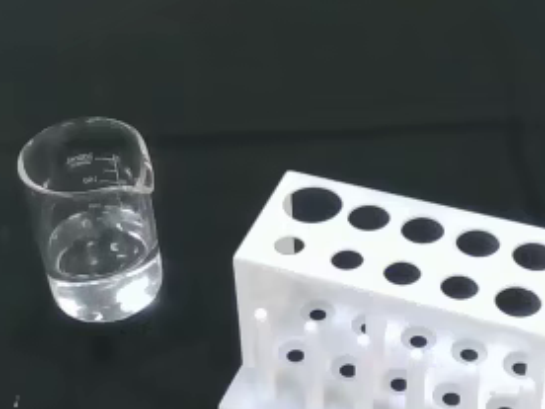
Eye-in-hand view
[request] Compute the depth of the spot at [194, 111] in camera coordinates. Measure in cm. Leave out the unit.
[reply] 83.1
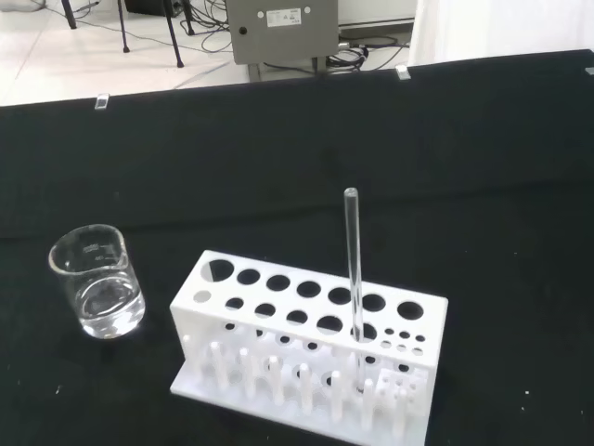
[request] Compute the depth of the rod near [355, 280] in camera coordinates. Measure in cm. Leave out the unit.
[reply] 39.3
